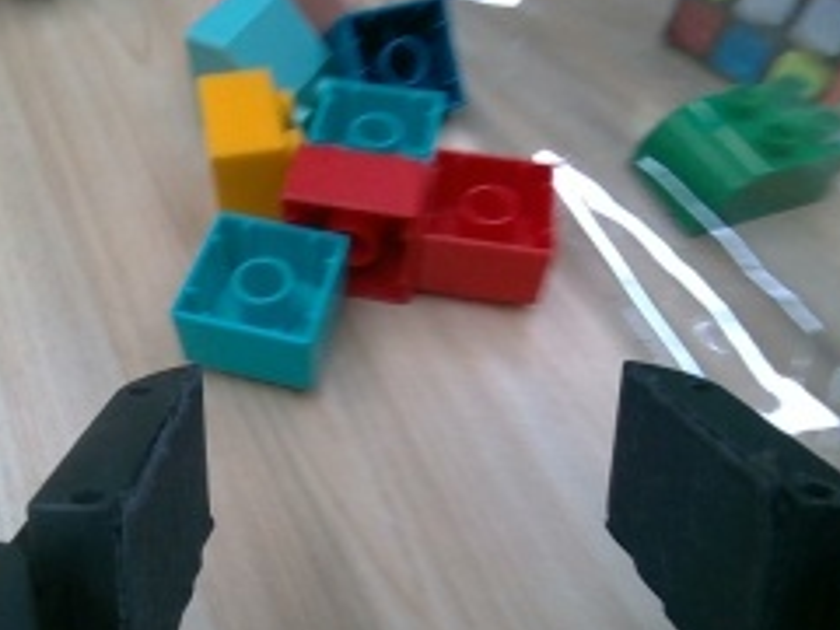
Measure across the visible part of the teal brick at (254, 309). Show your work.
Real span: about 3.7 cm
Endpoints: (238, 376), (277, 220)
Apparent span = sqrt((277 - 238)^2 + (376 - 220)^2) = 161 px
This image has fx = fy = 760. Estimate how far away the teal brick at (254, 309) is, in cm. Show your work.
Distance = focal length * real span / apparent span = 760 * 3.7 / 161 = 17.5 cm
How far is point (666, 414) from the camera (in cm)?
8.8
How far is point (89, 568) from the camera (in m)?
0.068
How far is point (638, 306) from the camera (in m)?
0.195
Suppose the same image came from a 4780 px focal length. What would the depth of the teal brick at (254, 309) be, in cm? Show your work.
Distance = focal length * real span / apparent span = 4780 * 3.7 / 161 = 109.9 cm
